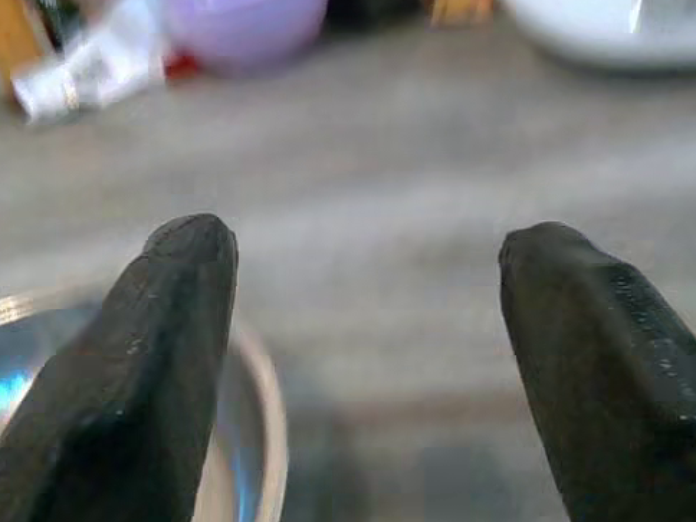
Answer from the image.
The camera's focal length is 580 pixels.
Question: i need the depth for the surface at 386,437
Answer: Maybe 0.160 metres.

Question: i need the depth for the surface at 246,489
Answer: Maybe 0.152 metres.

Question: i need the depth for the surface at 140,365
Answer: Maybe 0.061 metres.

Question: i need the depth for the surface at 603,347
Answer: Maybe 0.068 metres.

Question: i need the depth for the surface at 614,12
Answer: Maybe 0.278 metres.

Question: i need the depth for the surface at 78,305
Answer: Maybe 0.188 metres.

